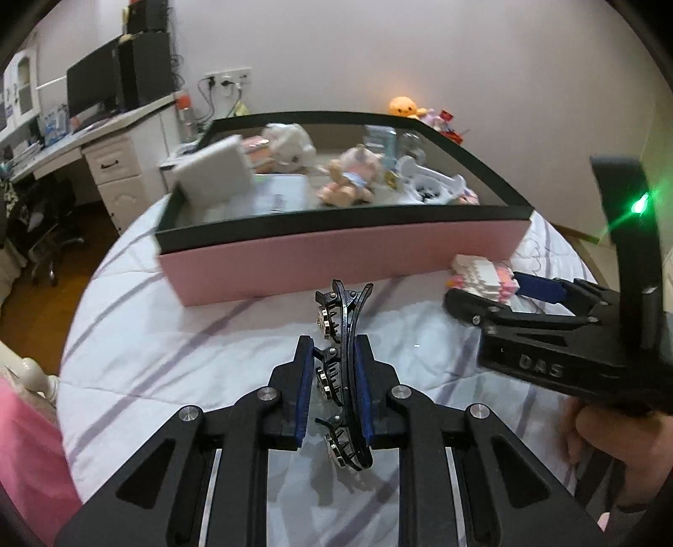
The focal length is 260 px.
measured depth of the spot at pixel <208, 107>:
104.3 cm
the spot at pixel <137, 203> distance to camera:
88.2 cm
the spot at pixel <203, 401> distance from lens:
11.1 cm
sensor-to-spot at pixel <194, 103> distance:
100.4 cm
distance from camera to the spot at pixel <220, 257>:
13.0 cm
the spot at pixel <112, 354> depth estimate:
11.6 cm
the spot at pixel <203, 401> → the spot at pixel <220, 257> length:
7.7 cm
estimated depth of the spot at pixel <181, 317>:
14.3 cm
